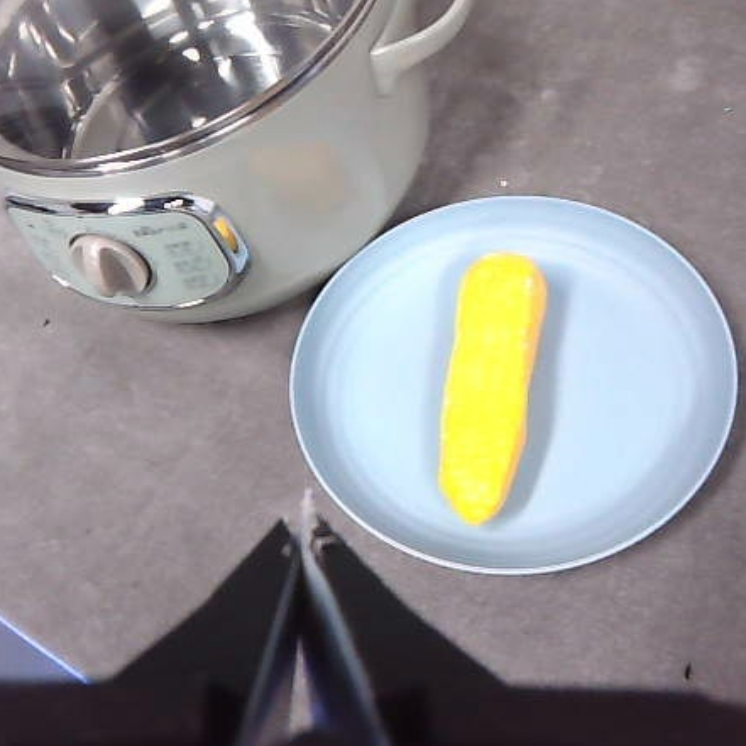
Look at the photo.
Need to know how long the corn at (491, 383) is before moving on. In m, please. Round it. It's 0.13 m long.
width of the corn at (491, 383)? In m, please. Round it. Probably around 0.04 m.
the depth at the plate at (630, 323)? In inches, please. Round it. Approximately 15 in.
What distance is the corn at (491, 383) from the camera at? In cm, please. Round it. It's roughly 34 cm from the lens.
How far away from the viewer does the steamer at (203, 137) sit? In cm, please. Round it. The steamer at (203, 137) sits about 32 cm away.
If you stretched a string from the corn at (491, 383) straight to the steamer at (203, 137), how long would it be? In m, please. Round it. About 0.16 m.
